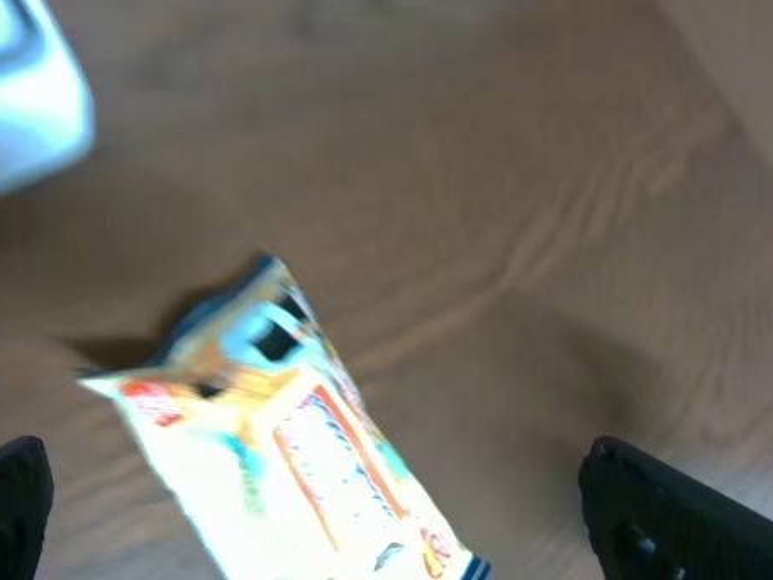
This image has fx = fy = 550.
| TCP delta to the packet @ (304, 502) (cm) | left: 0.3 / down: 13.7 / forward: 11.4 |
